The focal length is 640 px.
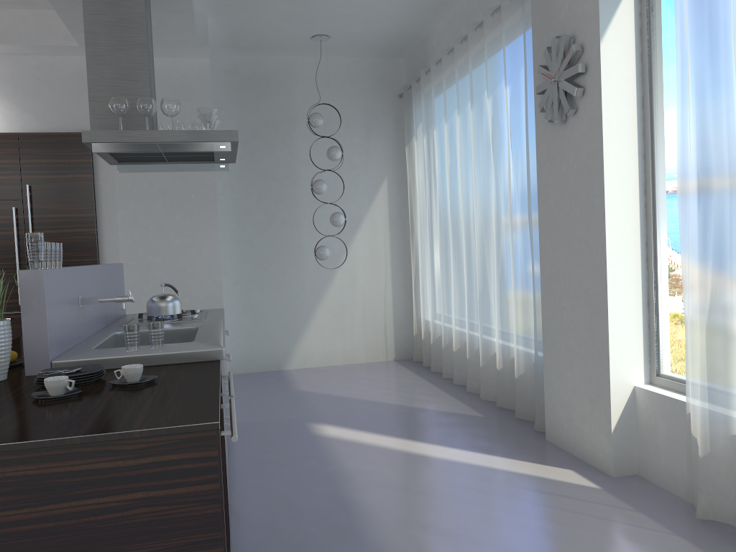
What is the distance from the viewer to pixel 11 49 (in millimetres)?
5571

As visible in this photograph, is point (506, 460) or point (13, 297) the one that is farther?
point (13, 297)

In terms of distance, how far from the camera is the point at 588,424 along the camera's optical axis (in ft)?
12.2

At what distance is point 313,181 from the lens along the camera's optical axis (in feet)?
23.6

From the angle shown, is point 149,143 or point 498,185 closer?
point 149,143

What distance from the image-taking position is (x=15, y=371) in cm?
280

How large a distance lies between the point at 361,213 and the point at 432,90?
1733 millimetres

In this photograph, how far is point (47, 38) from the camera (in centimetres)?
549

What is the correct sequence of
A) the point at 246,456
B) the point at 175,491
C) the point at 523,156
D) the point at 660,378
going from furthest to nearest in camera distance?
1. the point at 523,156
2. the point at 246,456
3. the point at 660,378
4. the point at 175,491

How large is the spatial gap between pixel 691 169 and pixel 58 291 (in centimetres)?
294

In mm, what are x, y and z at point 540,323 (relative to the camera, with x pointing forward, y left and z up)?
(4349, -1174, -321)

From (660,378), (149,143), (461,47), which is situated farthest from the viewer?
(461,47)

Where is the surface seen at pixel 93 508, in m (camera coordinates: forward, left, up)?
(1.74, 0.75, -0.64)

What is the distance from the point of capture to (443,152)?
6117 millimetres

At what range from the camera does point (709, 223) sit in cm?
281

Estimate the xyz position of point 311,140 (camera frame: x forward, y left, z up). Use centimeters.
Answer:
(719, 64, 153)

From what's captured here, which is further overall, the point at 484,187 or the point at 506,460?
the point at 484,187

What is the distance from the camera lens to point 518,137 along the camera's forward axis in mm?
4568

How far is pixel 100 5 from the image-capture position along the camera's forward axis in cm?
403

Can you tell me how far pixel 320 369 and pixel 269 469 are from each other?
3.25m

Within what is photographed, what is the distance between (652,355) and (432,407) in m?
2.11

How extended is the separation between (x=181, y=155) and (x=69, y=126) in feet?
6.58

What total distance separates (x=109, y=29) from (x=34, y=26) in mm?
1953
